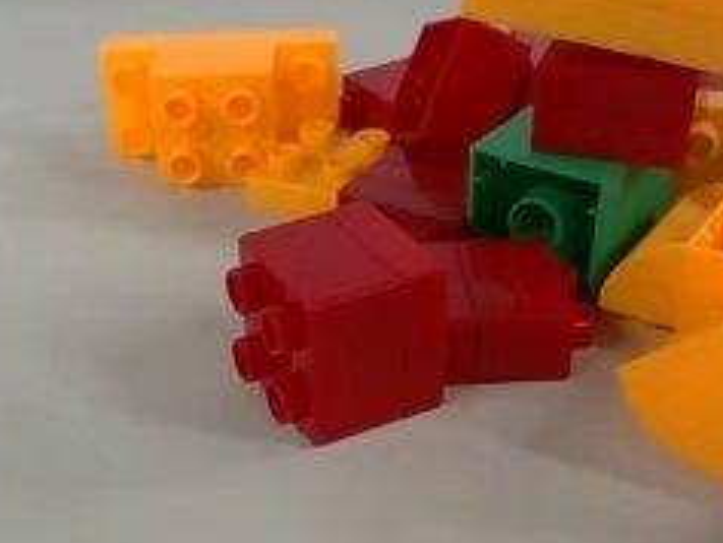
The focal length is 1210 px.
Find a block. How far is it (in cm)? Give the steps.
Location: (343, 300)
Edge pixels: (234, 352), (448, 291)
Size in pixels = √((448 - 234)² + (352 - 291)²) = 223 px
True size ≈ 4.2 cm
Depth = focal length · true size / size in pixels = 1210 · 4.2 / 223 = 22.8 cm
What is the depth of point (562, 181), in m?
0.244
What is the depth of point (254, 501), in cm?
21.1
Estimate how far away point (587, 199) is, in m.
0.242
